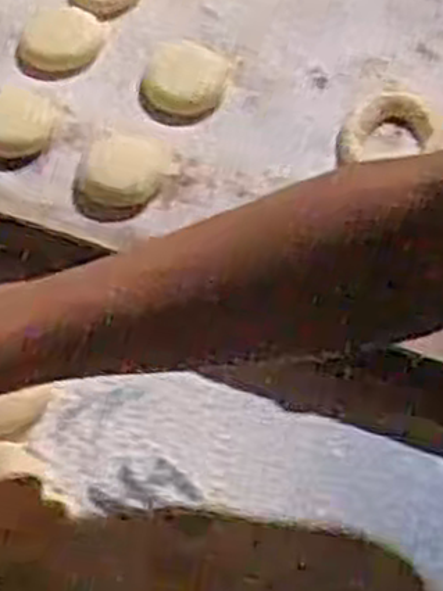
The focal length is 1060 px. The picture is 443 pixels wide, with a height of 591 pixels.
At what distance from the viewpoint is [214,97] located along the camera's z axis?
661 millimetres

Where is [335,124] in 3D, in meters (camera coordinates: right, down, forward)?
(0.071, -0.107, 0.654)

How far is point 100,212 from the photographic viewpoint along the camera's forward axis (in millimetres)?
622

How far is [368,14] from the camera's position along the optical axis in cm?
69.3

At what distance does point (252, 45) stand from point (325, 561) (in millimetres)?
321

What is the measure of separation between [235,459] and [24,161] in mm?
219

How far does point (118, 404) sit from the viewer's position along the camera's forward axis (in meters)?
0.611

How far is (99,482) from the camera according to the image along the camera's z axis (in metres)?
0.590

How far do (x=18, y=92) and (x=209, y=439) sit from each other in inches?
9.92

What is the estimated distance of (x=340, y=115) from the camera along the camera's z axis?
65.6 centimetres

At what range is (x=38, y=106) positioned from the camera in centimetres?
66.3

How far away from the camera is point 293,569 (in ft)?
1.860

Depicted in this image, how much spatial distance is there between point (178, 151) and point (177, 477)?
0.194m

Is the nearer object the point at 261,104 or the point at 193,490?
the point at 193,490

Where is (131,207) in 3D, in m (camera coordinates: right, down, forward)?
(-0.054, -0.053, 0.626)

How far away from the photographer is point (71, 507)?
582mm

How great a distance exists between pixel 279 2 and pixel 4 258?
250 millimetres

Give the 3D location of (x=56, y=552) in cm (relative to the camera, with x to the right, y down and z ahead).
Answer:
(-8.7, 13.3, 56.9)

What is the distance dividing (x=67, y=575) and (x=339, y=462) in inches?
6.13
